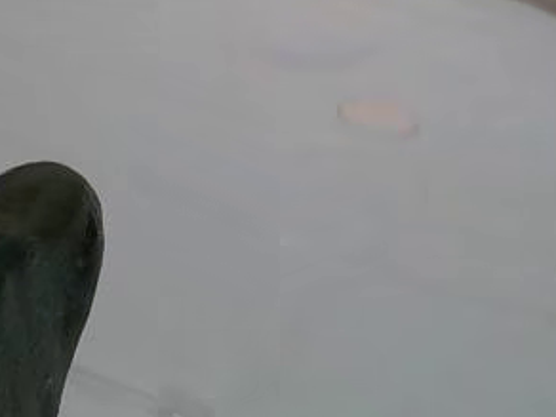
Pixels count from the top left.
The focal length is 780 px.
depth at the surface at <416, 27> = 31.6in
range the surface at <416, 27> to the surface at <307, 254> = 20.3in
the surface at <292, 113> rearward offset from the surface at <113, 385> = 8.9in
